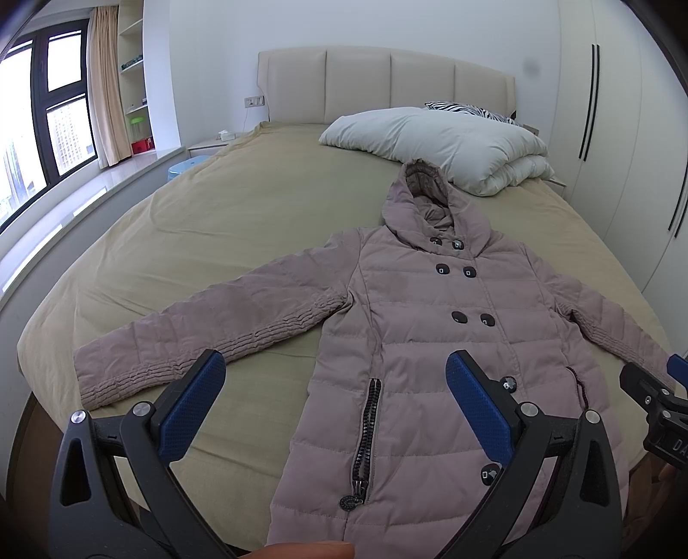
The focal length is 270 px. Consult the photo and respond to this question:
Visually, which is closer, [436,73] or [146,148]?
[436,73]

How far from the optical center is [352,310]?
1.281ft

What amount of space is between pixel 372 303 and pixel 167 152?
204.9 cm

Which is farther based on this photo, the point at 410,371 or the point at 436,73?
the point at 436,73

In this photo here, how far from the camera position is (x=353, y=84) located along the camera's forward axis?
4.718ft

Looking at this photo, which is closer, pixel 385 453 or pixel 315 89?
pixel 385 453

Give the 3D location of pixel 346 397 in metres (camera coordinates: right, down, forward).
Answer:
(0.011, 0.140, 0.290)

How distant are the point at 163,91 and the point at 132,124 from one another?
561 millimetres

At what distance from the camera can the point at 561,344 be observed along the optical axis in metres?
0.312

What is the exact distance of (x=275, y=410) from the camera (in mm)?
293

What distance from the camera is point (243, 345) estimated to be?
0.353 meters

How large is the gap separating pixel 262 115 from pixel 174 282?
186.8 centimetres

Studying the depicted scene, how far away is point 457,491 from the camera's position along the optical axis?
18.6 centimetres

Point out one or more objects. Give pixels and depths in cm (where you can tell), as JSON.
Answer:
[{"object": "mauve hooded puffer coat", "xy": [430, 336], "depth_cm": 34.4}, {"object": "tan sheet", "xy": [214, 224], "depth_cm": 62.4}, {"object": "window", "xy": [47, 99]}]

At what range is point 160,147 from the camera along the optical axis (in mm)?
1666

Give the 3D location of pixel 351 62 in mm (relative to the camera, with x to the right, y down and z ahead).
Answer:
(101, -1442, 1349)

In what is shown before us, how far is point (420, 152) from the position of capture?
866mm

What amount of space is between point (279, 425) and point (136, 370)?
0.233m
